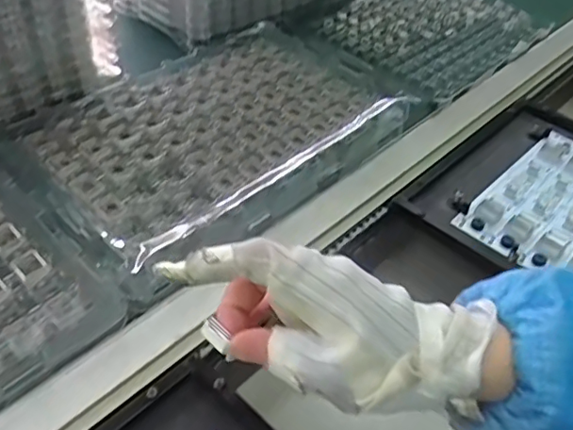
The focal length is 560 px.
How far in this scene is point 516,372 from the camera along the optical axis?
0.902 feet

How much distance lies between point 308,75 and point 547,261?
0.30 meters

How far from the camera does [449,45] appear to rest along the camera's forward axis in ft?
2.31

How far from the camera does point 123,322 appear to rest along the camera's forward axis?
0.40m

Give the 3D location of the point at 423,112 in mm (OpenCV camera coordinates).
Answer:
(162, -121, 656)

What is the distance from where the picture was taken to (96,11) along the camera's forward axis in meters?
0.56

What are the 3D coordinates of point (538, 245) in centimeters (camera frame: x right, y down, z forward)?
(21.8, 2.6, 48.0)

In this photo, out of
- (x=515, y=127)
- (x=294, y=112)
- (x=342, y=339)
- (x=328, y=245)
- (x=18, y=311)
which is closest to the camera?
(x=342, y=339)

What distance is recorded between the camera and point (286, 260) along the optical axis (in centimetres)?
27.8

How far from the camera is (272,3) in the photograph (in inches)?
27.95

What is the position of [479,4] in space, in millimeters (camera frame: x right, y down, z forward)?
(269, -294, 775)

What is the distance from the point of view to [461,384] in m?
0.27

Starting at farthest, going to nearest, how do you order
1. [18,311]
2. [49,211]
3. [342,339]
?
[49,211], [18,311], [342,339]

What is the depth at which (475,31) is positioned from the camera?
2.392 ft

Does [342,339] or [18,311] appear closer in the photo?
[342,339]

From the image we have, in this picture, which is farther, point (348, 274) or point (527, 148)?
point (527, 148)

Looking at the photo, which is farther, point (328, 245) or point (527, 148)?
point (527, 148)

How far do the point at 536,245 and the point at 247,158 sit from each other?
0.861 ft

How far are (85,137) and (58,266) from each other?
0.479 feet

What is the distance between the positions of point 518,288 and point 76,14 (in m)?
0.46

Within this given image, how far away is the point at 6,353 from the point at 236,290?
17.3 cm

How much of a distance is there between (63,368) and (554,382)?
0.30m

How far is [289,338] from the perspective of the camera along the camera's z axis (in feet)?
0.93
